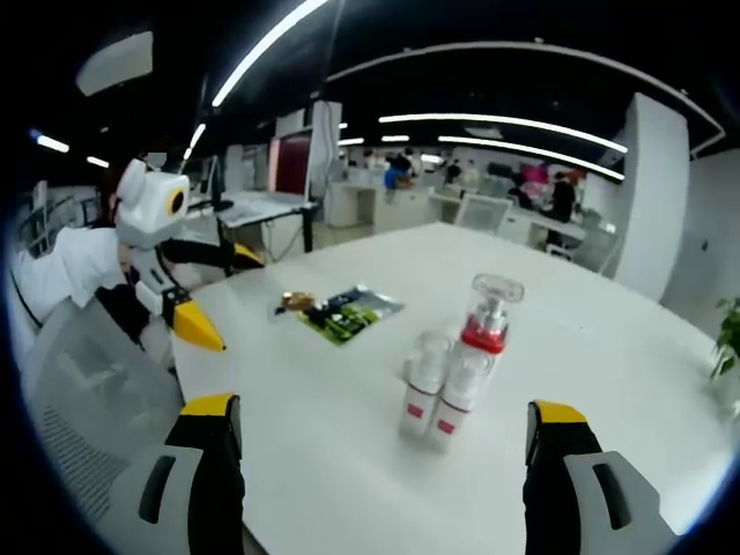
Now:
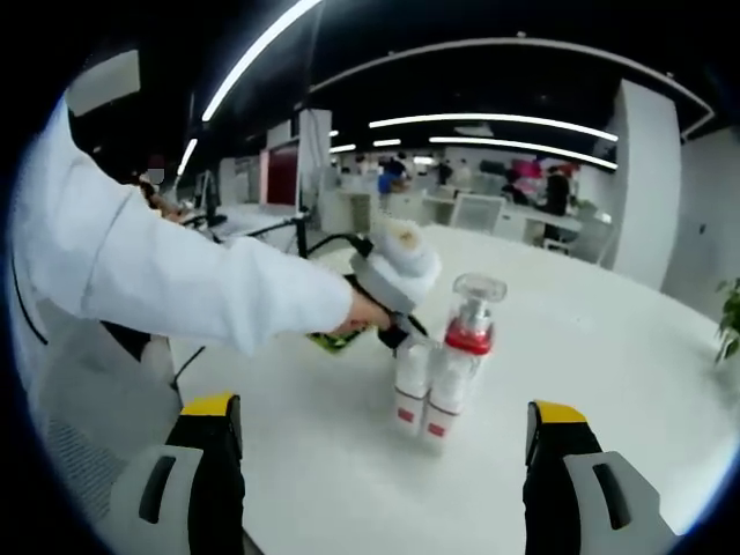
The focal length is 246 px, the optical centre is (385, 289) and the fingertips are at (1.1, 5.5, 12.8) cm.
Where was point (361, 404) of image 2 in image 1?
[367, 398]
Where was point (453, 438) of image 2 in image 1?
[462, 436]
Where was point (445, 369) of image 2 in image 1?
[460, 366]
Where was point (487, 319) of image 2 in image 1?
[503, 319]
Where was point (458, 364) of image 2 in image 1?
[473, 362]
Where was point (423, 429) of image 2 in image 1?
[432, 425]
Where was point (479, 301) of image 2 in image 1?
[497, 300]
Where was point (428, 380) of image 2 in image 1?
[442, 377]
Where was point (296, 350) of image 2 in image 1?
[301, 341]
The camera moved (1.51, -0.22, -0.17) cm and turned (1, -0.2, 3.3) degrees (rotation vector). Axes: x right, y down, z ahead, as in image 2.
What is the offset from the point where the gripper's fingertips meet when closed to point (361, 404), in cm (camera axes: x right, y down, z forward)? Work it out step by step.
Same point in image 1: (367, 398)
Lens distortion: too large to triangulate
Estimated depth ≈ 26.2 cm
Right of the camera ≈ -2.8 cm
Down from the camera ≈ 13.4 cm
Offset = (right, down, depth) - fingertips = (-2.8, 13.4, 26.2) - (1.1, 5.5, 12.8) = (-3.9, 7.9, 13.4) cm
If I closed now, would that point be between the fingertips? no
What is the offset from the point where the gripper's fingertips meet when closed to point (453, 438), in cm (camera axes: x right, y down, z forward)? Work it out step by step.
Same point in image 1: (462, 436)
Lens distortion: too large to triangulate
Estimated depth ≈ 21.6 cm
Right of the camera ≈ 7.2 cm
Down from the camera ≈ 15.7 cm
Offset = (right, down, depth) - fingertips = (7.2, 15.7, 21.6) - (1.1, 5.5, 12.8) = (6.1, 10.2, 8.8) cm
If I closed now, would that point be between the fingertips? no
